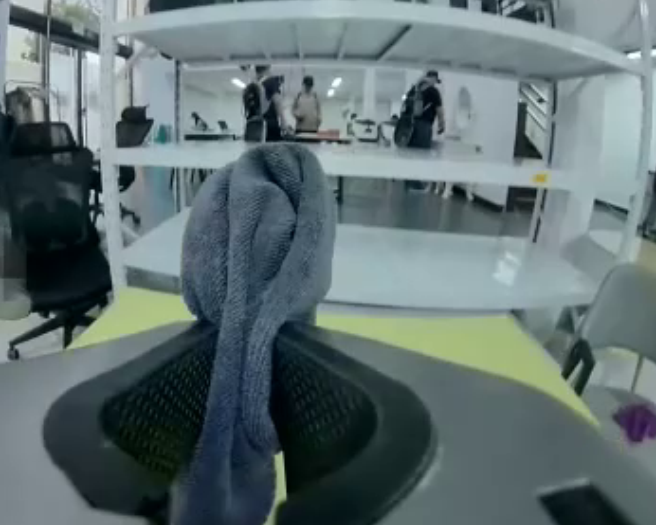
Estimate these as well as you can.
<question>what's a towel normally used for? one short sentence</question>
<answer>it's used for drying or wiping things.</answer>
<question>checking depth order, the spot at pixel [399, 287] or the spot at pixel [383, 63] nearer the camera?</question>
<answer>The spot at pixel [399, 287]</answer>
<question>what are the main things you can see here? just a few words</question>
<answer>towel, shelves, chairs, people, yellow-green tabletop</answer>
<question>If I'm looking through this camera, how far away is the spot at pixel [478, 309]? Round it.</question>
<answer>About 95 cm</answer>
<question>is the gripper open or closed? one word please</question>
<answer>closed</answer>
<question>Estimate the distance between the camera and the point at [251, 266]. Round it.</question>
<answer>About 11 cm</answer>
